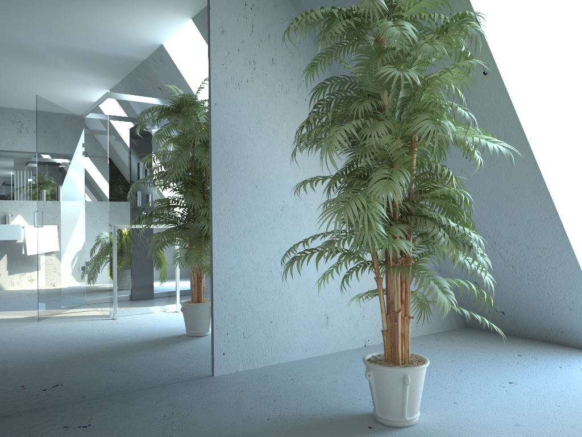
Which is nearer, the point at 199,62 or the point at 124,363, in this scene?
the point at 124,363

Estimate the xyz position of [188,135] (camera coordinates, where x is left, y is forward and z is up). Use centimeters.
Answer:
(57, 280, 46)

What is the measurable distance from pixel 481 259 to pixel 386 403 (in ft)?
2.33

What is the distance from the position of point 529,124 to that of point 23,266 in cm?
262

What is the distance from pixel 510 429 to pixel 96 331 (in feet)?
6.37

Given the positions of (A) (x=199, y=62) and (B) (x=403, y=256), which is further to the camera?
(A) (x=199, y=62)

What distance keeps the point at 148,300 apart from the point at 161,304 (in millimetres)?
72

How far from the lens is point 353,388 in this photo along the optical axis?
2.60 m

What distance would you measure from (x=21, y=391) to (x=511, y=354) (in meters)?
2.79

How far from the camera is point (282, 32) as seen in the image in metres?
3.14

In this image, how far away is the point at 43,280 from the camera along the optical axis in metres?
2.38

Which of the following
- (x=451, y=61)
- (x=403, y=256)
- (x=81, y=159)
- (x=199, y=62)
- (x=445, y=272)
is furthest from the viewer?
(x=445, y=272)

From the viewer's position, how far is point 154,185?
8.81ft

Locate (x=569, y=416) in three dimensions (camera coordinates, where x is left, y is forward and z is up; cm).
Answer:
(-121, 219, -86)

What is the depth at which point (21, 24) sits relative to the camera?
2.34 m

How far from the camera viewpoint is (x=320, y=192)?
328cm

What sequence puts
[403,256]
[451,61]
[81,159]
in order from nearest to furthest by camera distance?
[403,256], [81,159], [451,61]

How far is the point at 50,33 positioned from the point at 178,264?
4.27ft

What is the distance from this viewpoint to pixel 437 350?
11.0 ft

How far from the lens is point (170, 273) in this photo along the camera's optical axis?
107 inches

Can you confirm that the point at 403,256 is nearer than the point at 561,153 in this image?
Yes

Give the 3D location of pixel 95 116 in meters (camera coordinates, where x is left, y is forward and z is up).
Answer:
(0.98, 2.52, 0.51)

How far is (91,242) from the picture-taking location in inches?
98.4
